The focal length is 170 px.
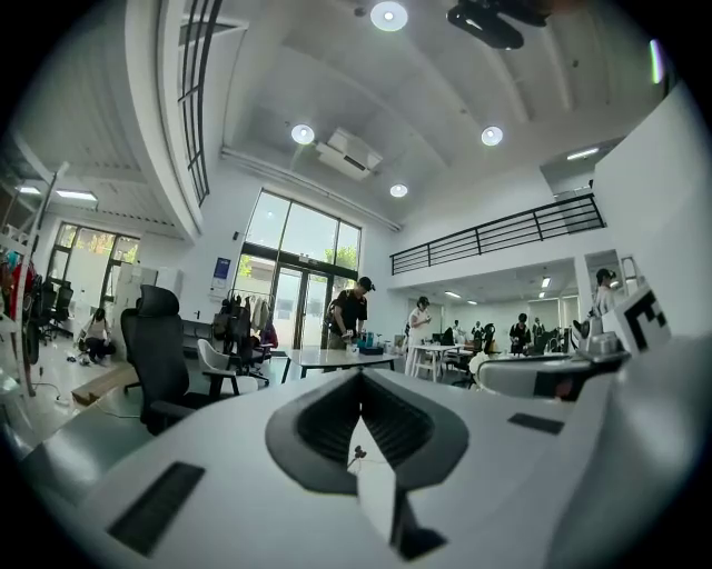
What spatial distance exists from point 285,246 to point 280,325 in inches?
81.94

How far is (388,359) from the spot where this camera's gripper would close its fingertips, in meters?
1.825

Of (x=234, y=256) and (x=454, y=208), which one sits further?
(x=454, y=208)

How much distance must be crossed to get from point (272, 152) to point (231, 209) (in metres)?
2.126

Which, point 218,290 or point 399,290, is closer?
point 218,290

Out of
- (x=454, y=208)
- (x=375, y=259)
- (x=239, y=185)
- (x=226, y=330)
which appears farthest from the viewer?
(x=375, y=259)

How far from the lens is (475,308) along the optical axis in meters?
6.327

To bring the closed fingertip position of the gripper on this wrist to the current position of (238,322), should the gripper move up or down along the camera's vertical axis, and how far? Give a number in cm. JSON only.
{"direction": "down", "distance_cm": 46.1}

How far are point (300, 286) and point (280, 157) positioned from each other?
386.1 cm

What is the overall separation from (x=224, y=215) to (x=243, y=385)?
391.3cm

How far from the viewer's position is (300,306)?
4.325 meters

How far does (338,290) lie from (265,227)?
2749mm

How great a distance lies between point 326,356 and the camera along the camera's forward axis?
5.454 ft

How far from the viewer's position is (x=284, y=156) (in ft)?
13.124

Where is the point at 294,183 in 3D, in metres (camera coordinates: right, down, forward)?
(-1.820, -2.951, 4.284)

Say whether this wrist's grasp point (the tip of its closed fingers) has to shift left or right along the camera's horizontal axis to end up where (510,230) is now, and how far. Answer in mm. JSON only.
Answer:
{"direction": "right", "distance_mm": 3642}

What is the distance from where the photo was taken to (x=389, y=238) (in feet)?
20.631

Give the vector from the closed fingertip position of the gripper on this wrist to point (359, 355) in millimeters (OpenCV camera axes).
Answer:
(26, 746, 1714)

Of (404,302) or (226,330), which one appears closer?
(226,330)

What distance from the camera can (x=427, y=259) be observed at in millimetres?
4846

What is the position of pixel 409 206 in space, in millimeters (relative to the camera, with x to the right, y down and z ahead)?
(1977, -2951, 5762)

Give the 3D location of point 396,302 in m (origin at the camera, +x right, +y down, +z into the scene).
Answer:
(1.441, 0.649, 5.967)

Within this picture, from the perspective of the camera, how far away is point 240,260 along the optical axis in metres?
3.528

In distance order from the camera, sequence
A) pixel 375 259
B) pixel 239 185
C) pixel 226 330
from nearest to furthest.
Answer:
pixel 226 330 → pixel 239 185 → pixel 375 259

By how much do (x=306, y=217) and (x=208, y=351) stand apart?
4510 millimetres

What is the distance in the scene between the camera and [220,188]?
3148mm

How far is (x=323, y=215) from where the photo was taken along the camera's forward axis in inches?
201.73
